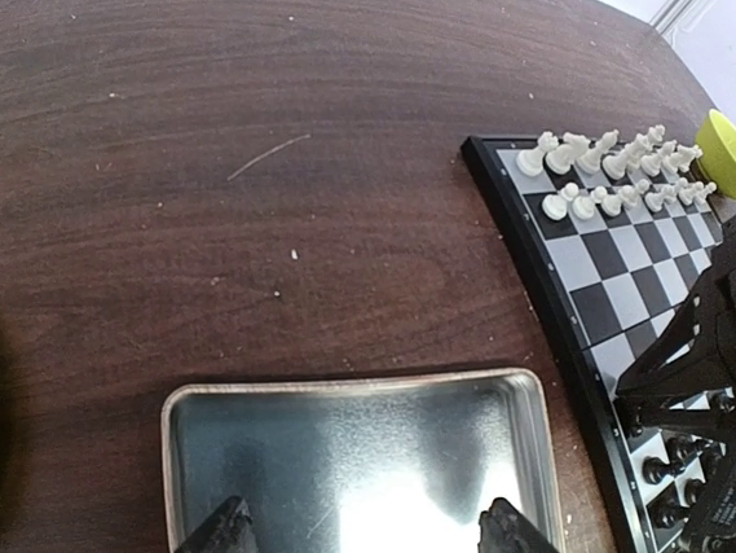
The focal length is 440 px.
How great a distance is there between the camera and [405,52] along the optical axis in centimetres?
30.1

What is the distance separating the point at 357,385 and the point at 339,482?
4.1cm

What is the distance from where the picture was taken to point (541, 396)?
7.53 inches

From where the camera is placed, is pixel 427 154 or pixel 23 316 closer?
pixel 23 316

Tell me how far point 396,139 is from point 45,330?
0.706 ft

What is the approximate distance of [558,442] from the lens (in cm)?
20.0

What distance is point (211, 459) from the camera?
153mm

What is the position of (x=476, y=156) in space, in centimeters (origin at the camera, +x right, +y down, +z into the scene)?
(6.5, -7.3, 25.1)

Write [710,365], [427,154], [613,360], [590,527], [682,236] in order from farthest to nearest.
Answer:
[682,236] → [427,154] → [613,360] → [590,527] → [710,365]

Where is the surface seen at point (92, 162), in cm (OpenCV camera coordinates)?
(-14.4, -6.1, 19.3)

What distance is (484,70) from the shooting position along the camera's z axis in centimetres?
32.1

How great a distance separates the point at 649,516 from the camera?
0.582 feet

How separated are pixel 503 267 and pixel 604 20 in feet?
1.763

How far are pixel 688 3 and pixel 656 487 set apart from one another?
88.5 cm

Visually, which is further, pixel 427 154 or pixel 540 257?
pixel 427 154

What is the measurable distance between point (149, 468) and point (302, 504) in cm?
6.3

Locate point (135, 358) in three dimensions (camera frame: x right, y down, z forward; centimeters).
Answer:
(-9.7, 3.3, 16.2)

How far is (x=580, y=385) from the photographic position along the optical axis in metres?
0.204

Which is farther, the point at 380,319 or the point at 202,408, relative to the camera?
the point at 380,319

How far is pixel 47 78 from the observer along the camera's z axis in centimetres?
20.7

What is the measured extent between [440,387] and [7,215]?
0.232 metres

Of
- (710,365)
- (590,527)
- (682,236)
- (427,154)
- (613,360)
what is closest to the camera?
(710,365)

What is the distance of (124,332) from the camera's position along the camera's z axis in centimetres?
16.5
